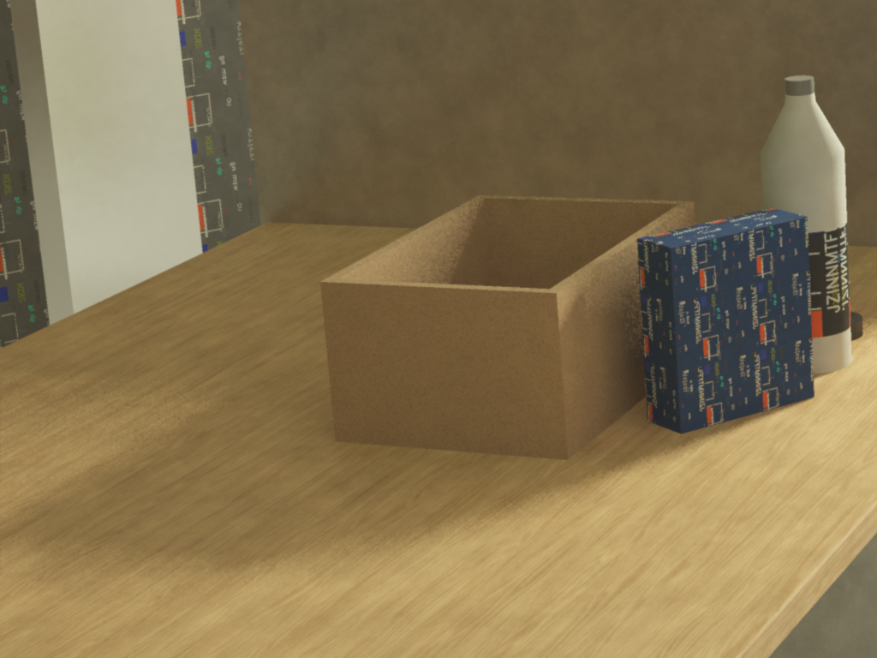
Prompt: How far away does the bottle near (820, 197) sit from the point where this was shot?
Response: roughly 2.62 meters

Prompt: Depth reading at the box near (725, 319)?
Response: roughly 2.51 meters

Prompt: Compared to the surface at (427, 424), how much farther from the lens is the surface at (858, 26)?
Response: roughly 0.58 meters

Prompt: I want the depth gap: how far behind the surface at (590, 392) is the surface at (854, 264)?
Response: roughly 0.59 meters

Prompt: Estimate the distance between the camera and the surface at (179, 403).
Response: roughly 2.75 meters

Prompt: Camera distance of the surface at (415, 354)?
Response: roughly 2.51 meters

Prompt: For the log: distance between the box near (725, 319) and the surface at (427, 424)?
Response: roughly 0.32 meters

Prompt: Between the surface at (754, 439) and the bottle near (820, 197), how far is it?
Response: roughly 0.30 meters

